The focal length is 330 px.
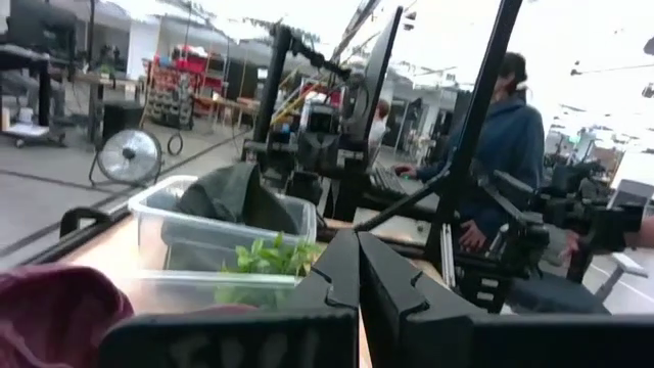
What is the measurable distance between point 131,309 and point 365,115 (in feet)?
3.453

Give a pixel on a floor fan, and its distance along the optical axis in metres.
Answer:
(129, 154), 2.827 metres

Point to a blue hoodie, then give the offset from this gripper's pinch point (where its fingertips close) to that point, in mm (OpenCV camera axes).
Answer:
(511, 133), offset (628, -208, 1047)

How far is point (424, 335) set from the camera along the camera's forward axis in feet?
0.172

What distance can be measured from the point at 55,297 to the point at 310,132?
44.7cm

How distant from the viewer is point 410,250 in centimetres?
81.3

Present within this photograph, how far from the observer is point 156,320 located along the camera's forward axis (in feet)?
0.116

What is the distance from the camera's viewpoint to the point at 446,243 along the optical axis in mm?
809

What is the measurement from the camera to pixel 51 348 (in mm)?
213

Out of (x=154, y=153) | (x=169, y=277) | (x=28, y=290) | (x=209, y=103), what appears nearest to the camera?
(x=28, y=290)

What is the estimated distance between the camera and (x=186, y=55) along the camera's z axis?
14.012 feet

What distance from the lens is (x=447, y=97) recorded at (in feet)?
13.440

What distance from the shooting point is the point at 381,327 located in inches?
3.01

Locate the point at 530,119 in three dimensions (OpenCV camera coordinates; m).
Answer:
(0.706, -0.240, 1.155)

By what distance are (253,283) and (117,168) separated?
3.030 meters

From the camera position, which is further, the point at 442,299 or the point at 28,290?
the point at 28,290

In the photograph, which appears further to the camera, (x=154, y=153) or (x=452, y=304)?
(x=154, y=153)

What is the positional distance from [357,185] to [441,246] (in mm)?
437

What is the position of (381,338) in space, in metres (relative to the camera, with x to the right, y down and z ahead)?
(0.012, 0.035, 0.077)
